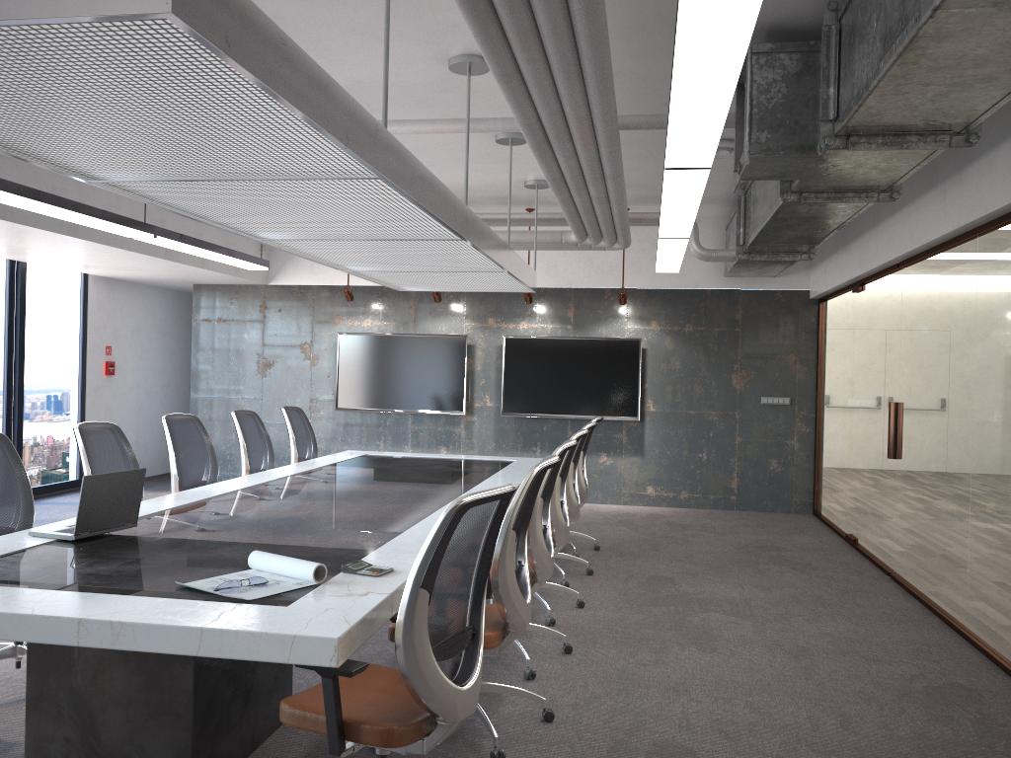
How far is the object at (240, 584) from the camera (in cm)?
298.1
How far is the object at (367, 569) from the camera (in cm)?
329.0
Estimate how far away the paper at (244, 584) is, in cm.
307.0
